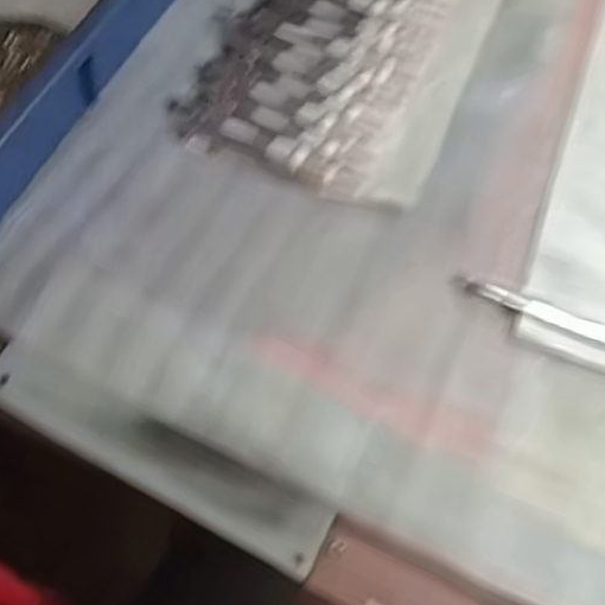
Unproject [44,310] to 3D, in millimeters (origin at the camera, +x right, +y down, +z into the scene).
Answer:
(-148, 4, 404)

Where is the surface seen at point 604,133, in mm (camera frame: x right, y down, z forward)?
(188, -110, 518)

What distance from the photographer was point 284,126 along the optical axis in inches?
19.10

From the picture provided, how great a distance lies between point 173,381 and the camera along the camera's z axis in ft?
1.281

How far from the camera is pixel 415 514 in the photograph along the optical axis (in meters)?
0.375

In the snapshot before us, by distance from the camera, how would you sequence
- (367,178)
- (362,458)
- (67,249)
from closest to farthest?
(362,458) → (67,249) → (367,178)

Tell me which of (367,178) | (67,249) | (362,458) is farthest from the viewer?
(367,178)

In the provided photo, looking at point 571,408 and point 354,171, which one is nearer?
point 571,408

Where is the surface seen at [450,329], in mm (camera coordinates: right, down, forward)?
(78, 14, 437)

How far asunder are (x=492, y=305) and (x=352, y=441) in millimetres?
123

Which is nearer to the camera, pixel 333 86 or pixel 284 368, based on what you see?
pixel 284 368

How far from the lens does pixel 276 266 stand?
0.442 meters

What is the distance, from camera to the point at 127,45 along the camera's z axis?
511mm

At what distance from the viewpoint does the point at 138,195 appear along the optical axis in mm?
457

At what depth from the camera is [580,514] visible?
1.279 feet

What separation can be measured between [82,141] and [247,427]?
0.224m

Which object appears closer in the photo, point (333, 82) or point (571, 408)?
point (571, 408)

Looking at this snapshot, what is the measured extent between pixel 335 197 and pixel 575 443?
187 mm

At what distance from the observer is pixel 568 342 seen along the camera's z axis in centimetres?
44.3

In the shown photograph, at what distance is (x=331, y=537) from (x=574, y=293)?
0.662ft

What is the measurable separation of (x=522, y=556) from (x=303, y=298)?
0.166 meters

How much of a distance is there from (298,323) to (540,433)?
13.3 cm

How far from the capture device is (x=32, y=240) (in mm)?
430
